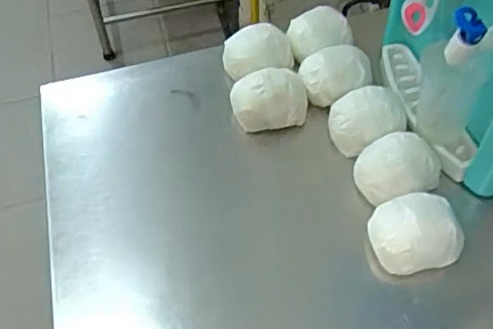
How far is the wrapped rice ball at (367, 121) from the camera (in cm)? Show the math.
Opposite edges: (330, 139), (400, 101)
Actual size: about 10.2 cm
Apparent size = sqrt((400 - 330)^2 + (139 - 101)^2) = 80 px
Focal length: about 580 px
Distance = focal length * actual size / apparent size = 580 * 10.2 / 80 = 74.0 cm
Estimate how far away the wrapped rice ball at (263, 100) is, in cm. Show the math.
Opposite edges: (229, 100), (308, 100)
Actual size: about 10.4 cm
Apparent size = 308 - 229 = 79 px
Distance = focal length * actual size / apparent size = 580 * 10.4 / 79 = 76.4 cm
